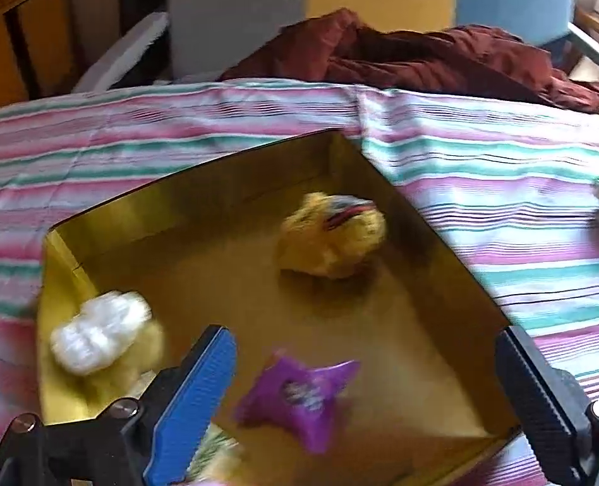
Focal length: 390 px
How far away does the tablecloth near <499, 172> sit from the point where this was shot, in meters?
0.355 metres

Which of the two, the point at <448, 42> or the gold tray near <436, 247>, is further from the camera?
the point at <448, 42>

Depth of the yellow toy near <328, 235> from the viewer, in meters?
0.256 metres

I want the depth gap: how far behind the point at <87, 401> is the point at <230, 141>, in meters?
0.173 metres

Please report the distance between the lens and the purple packet near <297, 392>. Report lengths in meters.
0.190 metres

